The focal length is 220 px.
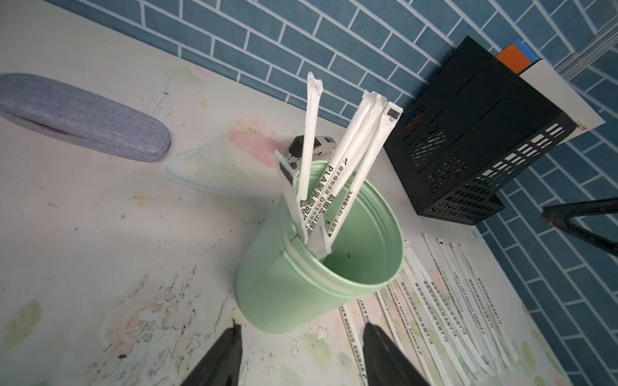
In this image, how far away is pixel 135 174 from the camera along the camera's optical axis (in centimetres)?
26.5

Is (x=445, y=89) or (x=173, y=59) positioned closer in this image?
(x=173, y=59)

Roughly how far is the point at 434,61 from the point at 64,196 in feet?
2.367

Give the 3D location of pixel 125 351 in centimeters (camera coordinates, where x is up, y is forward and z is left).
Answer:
(-11.4, 18.3, 15.0)

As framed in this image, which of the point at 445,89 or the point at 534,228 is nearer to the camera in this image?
the point at 445,89

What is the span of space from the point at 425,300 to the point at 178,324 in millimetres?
378

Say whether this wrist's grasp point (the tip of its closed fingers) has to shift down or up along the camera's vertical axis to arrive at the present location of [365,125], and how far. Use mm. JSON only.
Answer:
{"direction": "up", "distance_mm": 113}

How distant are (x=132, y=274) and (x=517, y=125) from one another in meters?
0.602

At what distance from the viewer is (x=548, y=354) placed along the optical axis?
0.474 m

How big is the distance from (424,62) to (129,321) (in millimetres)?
707

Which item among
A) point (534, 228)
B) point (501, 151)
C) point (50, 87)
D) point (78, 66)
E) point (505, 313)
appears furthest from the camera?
point (534, 228)

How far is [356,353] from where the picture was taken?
27.0 cm

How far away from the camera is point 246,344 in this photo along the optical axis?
0.224 m

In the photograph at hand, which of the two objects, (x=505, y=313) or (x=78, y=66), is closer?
(x=78, y=66)

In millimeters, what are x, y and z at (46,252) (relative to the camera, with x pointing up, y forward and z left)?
(-38, 193, 228)

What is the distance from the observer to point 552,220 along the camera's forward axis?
0.209m

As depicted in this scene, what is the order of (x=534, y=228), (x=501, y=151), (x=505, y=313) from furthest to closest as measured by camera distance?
1. (x=534, y=228)
2. (x=505, y=313)
3. (x=501, y=151)

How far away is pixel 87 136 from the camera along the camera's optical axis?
242mm

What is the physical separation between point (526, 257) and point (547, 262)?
4.1cm

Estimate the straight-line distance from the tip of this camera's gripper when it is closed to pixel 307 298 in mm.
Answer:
62

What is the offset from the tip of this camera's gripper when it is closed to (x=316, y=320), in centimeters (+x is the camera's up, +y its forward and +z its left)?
(-8.2, 17.6, -1.8)

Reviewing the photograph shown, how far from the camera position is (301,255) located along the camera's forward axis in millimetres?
138

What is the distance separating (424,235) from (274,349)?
1.330ft

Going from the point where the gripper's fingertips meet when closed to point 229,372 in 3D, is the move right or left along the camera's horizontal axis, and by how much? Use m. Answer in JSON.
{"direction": "left", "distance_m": 0.025}

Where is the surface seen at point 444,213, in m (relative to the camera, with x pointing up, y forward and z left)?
(-0.016, 0.552, -0.364)

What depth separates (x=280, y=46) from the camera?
18.36 inches

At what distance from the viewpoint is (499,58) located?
16.19 inches
